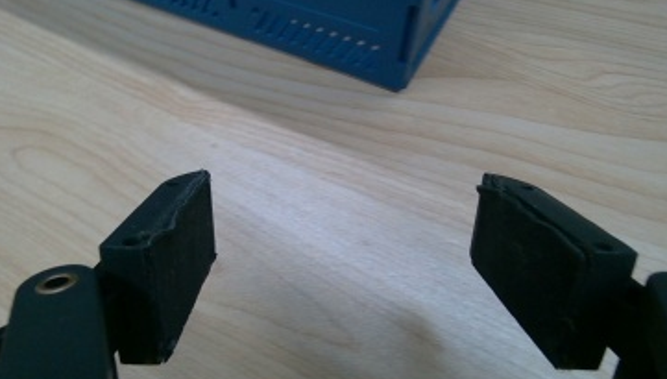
Question: Which of these two is further from the camera: the spot at (248,230), the spot at (248,39)?
1) the spot at (248,39)
2) the spot at (248,230)
Answer: 1

Question: Quick one: depth of the spot at (470,307)?
1) 12.7cm
2) 6.4cm
Answer: 1

Question: The spot at (263,135) or the spot at (453,52): which one is nearer the camera?
1) the spot at (453,52)
2) the spot at (263,135)
Answer: 2

Question: The spot at (222,180) vs the spot at (538,370): is the first one nearer the camera?
1) Yes
2) No
Answer: 2

Question: Please estimate how far the spot at (222,180) lies from the spot at (248,39).
1) 18.1cm
2) 8.2cm
Answer: 2

